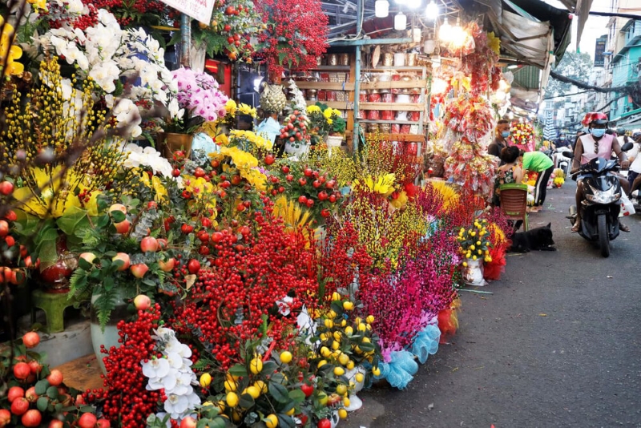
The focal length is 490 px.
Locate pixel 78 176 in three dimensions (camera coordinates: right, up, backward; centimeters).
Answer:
(-118, 18, -239)

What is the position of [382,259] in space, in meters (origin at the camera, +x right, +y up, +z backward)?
(0.50, -0.36, -3.92)

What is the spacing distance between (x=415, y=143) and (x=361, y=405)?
8.82m

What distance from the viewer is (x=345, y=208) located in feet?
14.3

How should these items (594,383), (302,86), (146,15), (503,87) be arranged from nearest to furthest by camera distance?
(594,383) → (146,15) → (302,86) → (503,87)

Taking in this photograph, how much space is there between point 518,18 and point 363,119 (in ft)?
14.3

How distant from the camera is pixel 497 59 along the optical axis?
348 inches

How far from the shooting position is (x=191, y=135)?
362 cm

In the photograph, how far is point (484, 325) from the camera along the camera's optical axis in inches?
179

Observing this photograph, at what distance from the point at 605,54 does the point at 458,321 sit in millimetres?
57783

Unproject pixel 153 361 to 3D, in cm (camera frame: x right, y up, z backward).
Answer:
(-70, -62, -204)

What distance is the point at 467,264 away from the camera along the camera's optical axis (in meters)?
5.86

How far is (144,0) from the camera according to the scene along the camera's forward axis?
14.2 ft

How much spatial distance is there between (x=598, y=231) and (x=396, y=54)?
20.5 ft

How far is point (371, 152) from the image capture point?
6133mm

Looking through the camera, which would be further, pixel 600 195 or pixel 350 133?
pixel 350 133

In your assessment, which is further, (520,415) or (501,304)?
(501,304)

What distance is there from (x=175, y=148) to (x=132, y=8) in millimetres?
1665

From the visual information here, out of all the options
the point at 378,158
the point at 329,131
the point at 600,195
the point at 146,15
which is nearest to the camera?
the point at 146,15

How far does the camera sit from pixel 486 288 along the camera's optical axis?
5.77 meters

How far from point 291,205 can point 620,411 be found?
2.61 m

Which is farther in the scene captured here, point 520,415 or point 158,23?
point 158,23

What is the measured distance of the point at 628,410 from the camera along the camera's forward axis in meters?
3.13
